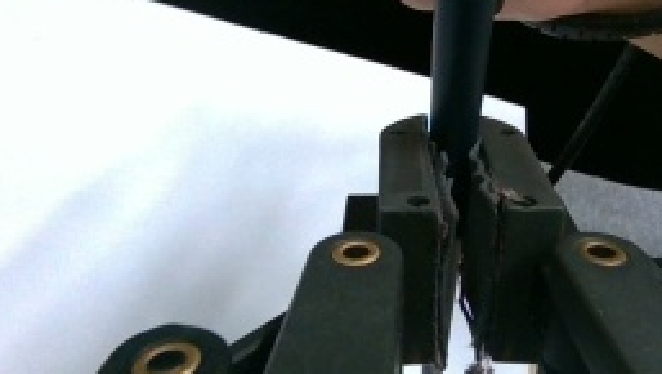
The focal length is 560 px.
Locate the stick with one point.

(464, 19)

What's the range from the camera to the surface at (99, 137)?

14.1 in

